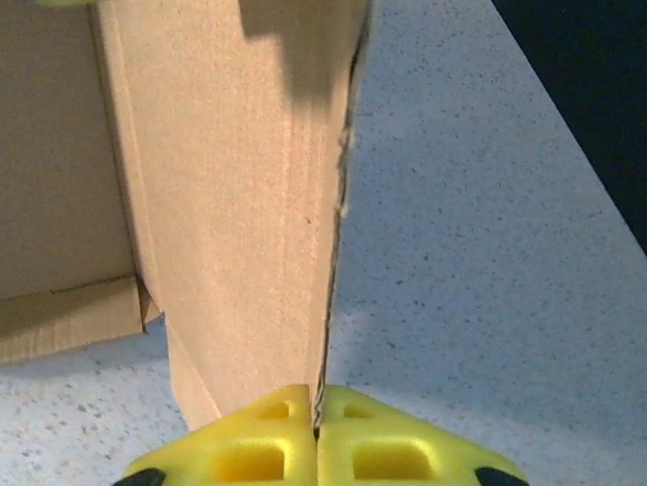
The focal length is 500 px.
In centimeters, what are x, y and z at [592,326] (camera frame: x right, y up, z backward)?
(24.0, -7.5, -45.1)

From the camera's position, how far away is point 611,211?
1.599 feet

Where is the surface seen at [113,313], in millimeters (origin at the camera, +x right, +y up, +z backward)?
(-120, -40, -283)

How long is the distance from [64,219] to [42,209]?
1.2cm

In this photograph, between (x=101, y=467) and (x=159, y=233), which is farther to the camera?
(x=101, y=467)

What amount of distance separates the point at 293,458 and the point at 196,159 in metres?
0.11

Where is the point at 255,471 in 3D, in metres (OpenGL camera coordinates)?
(-0.010, -0.033, -0.073)

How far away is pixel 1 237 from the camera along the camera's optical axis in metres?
0.26

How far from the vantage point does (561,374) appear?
16.86 inches

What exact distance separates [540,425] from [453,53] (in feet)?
1.06

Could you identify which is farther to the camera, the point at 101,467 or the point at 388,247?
the point at 388,247

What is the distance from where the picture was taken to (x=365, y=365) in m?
0.36

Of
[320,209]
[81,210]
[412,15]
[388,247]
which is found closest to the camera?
[320,209]

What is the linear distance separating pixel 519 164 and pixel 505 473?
0.43 metres

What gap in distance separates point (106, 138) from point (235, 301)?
0.15 metres

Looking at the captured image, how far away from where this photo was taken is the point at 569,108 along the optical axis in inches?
18.66

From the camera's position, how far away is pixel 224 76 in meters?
0.12

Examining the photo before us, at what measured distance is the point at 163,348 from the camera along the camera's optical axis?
30.9cm

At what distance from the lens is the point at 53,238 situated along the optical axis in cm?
27.0

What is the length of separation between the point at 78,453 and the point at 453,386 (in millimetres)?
259

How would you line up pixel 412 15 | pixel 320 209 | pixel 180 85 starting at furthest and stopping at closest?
pixel 412 15
pixel 180 85
pixel 320 209

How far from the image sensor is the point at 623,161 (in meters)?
0.46

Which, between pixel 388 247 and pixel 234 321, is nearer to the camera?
pixel 234 321
